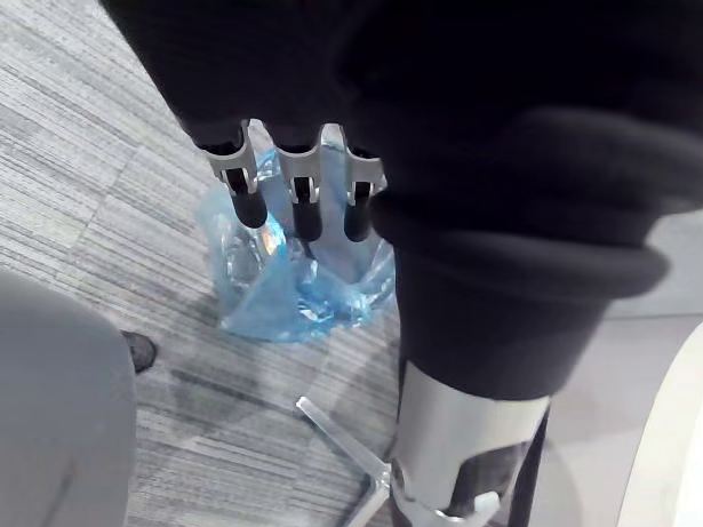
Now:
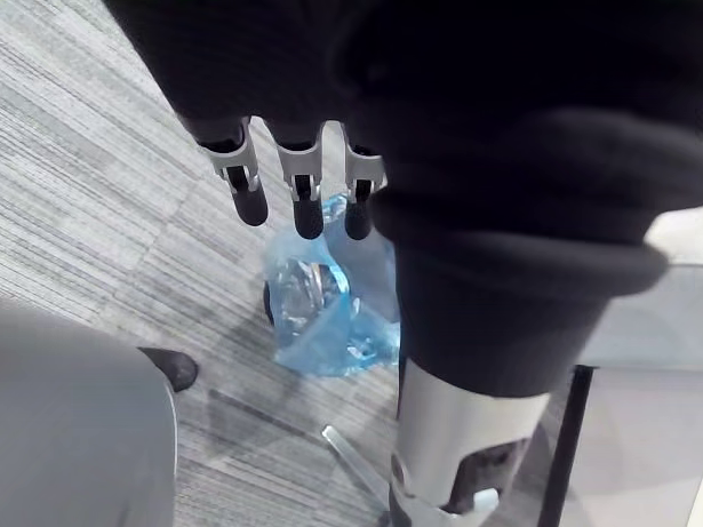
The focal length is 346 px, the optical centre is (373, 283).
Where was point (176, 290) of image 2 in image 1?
[123, 267]
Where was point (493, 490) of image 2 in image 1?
on the gripper
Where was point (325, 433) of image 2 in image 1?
[299, 405]
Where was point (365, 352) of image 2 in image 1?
[321, 314]
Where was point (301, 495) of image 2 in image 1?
[278, 467]
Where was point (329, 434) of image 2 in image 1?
[304, 406]
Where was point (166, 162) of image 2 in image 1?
[98, 129]
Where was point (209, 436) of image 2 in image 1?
[176, 416]
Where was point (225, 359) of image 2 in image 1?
[186, 337]
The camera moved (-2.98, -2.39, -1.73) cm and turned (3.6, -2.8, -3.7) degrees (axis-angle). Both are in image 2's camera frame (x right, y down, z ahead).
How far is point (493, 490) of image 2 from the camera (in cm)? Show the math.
Same point in image 1: it moves with the camera, so can't triangulate
Depth ~ 9.0 cm
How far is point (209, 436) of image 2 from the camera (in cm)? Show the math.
Same point in image 1: (176, 416)
Lens distortion: small
With the camera's turn undone = (176, 416) rotated by (-3.6, 2.8, 3.7) degrees = (184, 425)
Shift in x = 184 - 209 = -25 px
Pixels from centre = 184 - 373 = -189 px
Depth = (focal length * move right - pixels from centre * move ahead) / shift = (346 * (-2.98) - (-189) * (-1.73)) / (-25) = (-1031.08 - 326.97) / (-25) = -1358.05 / (-25) = 54.3 cm
